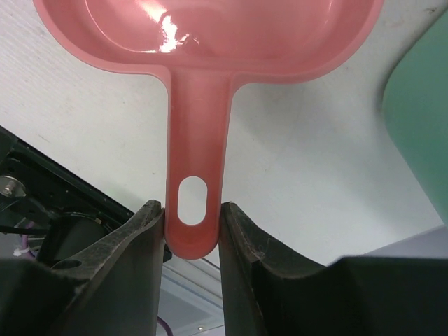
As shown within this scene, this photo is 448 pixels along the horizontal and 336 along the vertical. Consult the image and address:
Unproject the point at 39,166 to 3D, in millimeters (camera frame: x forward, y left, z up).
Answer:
(259, 166, 2)

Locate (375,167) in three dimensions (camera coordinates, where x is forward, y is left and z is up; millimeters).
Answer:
(273, -130, 0)

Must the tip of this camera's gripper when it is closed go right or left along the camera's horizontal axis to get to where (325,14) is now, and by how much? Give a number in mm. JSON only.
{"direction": "right", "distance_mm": 59}

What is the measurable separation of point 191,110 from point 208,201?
0.129 feet

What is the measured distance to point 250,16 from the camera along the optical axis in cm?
13.2

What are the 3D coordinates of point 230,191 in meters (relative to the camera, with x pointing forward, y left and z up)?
(0.287, -0.006, -0.022)

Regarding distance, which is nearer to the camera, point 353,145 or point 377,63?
point 377,63

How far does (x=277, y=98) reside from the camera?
0.225 meters

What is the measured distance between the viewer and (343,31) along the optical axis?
0.397ft

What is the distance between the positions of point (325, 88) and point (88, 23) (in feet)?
0.534

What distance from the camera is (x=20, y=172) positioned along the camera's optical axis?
0.262 m

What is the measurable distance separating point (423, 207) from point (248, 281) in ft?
1.072

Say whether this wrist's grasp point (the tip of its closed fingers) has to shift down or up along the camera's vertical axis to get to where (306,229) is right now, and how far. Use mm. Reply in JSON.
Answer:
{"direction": "down", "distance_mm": 46}

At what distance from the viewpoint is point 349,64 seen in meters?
0.210

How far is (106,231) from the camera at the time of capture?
0.944ft

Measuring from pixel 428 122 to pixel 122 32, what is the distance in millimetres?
163

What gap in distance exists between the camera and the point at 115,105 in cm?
22.3

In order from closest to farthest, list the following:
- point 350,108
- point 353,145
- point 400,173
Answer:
point 350,108 < point 353,145 < point 400,173

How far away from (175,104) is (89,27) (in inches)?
2.03

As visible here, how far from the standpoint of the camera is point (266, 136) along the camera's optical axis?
0.809 ft

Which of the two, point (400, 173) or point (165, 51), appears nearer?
point (165, 51)

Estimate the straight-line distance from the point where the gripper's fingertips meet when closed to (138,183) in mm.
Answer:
144

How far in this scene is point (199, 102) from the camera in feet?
0.373

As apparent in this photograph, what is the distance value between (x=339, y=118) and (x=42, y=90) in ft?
0.735

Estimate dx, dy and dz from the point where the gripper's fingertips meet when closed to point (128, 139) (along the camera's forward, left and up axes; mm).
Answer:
(96, 62, 42)

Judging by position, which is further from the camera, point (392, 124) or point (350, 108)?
point (350, 108)

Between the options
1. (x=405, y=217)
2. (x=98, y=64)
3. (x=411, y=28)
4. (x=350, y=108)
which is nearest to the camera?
(x=98, y=64)
